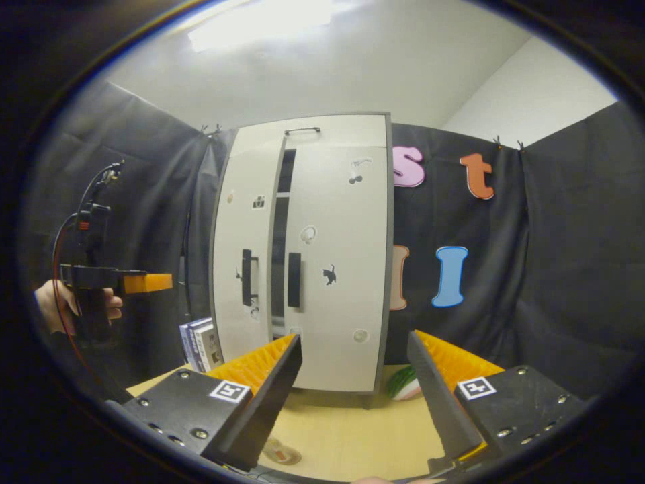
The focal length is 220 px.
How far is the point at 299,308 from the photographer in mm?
529

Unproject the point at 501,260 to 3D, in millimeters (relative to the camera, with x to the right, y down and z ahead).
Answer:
(811, 92, 727)

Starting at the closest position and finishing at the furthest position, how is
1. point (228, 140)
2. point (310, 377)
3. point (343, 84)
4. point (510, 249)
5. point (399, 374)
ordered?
point (310, 377), point (399, 374), point (510, 249), point (228, 140), point (343, 84)

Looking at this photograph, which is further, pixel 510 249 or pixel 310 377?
pixel 510 249

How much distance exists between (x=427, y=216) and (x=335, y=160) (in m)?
0.51

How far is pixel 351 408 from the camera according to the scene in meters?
0.55

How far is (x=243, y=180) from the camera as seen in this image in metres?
0.58

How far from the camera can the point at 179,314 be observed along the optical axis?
2.530ft

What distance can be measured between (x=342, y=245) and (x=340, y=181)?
191 mm

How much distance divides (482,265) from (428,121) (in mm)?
2328

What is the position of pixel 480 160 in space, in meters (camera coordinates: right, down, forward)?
(0.768, -0.481, 0.788)

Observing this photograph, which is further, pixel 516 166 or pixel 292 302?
pixel 516 166

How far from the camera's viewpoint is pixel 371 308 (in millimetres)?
494

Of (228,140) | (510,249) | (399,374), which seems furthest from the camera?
(228,140)

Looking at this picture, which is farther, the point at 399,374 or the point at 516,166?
the point at 516,166

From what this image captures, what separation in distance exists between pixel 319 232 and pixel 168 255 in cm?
72.0

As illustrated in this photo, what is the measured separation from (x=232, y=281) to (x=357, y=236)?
0.37 meters

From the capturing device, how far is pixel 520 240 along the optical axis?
2.339ft

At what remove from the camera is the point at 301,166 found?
22.55 inches

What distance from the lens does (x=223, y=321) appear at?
0.56m

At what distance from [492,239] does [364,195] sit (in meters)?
0.73

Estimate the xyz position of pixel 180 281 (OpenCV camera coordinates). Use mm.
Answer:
(-641, 191, 789)

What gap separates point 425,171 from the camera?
2.749ft
